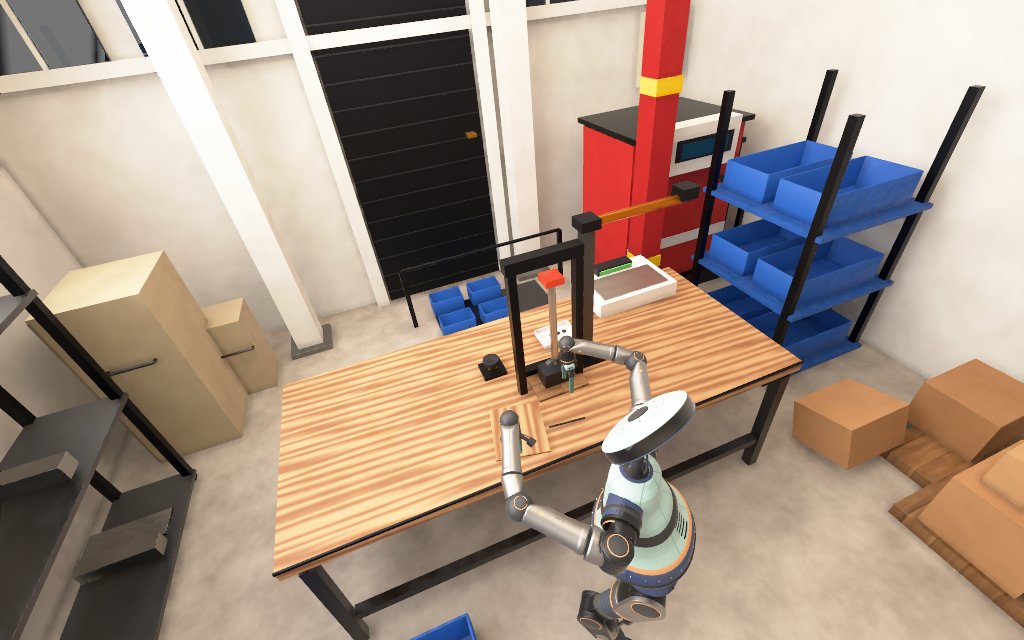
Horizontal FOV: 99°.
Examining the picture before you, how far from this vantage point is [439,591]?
2.328 metres

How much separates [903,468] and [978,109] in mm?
2093

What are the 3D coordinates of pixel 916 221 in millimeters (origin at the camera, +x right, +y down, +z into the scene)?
(2557, -623, 2785)

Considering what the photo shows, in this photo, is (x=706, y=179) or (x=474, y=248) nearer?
(x=706, y=179)

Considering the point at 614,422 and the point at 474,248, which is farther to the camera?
the point at 474,248

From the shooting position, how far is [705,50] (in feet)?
13.511

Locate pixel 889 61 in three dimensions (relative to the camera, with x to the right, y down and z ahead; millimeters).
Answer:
(2411, -1651, 2814)

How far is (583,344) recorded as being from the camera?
1.772 metres

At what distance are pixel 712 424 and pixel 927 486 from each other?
111.5 centimetres

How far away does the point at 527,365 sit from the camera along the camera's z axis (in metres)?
2.377

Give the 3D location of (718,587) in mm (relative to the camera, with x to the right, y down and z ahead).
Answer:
(1042, 1349, 2222)

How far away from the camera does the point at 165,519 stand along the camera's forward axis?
8.911ft

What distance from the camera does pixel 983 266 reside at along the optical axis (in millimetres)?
2671

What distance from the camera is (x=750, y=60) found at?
12.198 ft

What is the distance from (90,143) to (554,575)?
420.9cm

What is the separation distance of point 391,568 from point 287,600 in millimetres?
556

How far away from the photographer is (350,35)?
128.07 inches

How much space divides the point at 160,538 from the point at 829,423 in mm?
3935

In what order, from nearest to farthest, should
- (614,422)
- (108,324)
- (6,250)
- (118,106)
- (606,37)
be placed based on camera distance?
(614,422) < (108,324) < (6,250) < (118,106) < (606,37)

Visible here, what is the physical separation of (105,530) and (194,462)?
570mm

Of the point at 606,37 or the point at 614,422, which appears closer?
the point at 614,422

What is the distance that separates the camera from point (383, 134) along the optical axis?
370.2cm

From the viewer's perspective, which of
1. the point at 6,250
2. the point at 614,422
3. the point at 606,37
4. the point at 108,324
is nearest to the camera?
the point at 614,422
